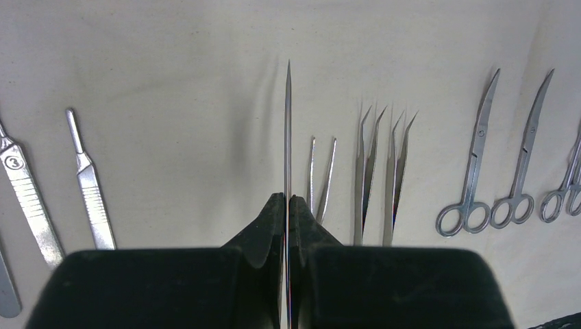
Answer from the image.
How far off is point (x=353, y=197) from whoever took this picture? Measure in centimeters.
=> 21.2
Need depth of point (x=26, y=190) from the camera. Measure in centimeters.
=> 15.2
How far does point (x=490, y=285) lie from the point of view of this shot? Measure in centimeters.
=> 3.1
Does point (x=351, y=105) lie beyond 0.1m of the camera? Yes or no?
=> Yes.
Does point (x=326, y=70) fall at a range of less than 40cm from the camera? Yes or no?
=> Yes.
